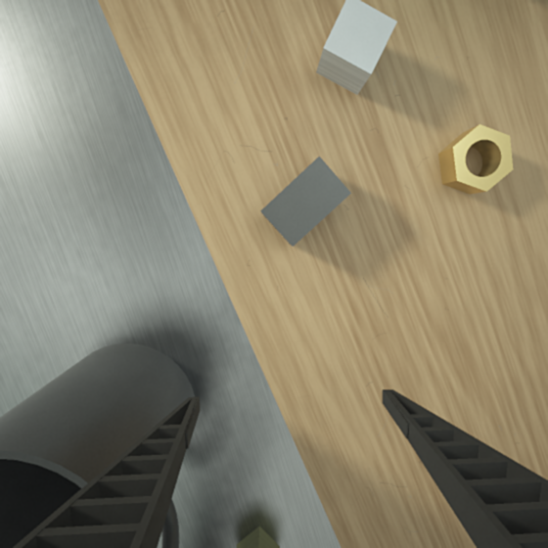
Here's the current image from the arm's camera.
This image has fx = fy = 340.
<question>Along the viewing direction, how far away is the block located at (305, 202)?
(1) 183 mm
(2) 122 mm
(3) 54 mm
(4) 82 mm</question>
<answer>1</answer>
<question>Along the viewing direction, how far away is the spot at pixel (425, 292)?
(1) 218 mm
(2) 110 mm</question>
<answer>1</answer>
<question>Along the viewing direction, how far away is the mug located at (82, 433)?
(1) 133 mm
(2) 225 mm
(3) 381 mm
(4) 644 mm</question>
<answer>1</answer>
